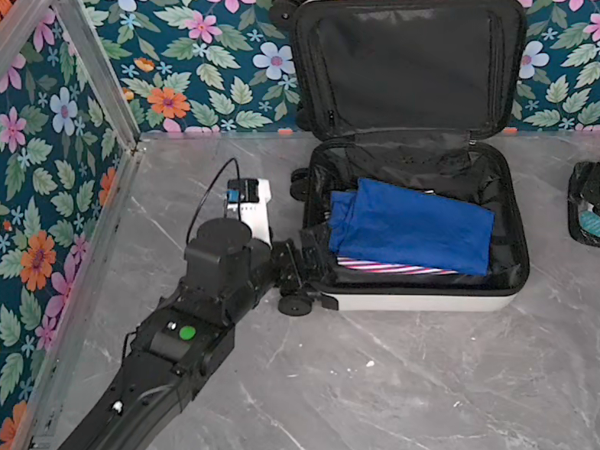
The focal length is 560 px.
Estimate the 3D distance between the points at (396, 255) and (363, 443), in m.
0.29
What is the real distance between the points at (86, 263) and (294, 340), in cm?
45.5
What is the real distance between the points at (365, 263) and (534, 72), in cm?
53.6
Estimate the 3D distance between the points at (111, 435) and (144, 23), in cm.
79.4
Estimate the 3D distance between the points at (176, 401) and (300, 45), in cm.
57.7
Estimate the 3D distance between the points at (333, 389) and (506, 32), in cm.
62.6
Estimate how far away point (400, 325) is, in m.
0.94
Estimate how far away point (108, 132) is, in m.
1.19
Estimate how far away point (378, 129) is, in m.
1.08
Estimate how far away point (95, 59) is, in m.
1.07
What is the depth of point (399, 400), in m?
0.87
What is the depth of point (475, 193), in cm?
106.7
